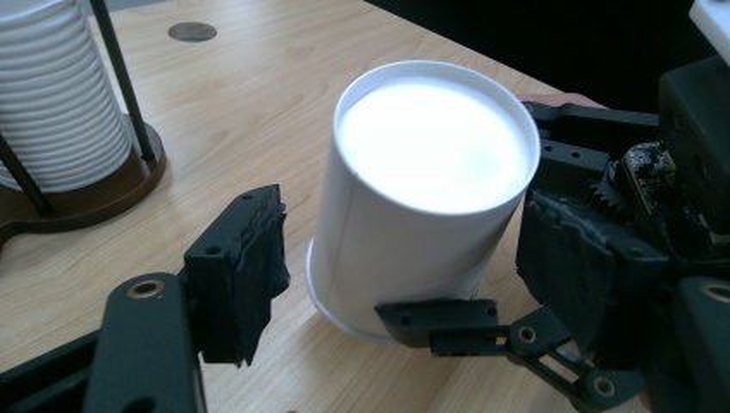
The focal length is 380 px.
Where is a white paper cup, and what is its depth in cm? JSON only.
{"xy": [434, 152], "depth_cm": 11.2}
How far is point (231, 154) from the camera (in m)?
0.281
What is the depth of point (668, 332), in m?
0.063
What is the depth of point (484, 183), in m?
0.107
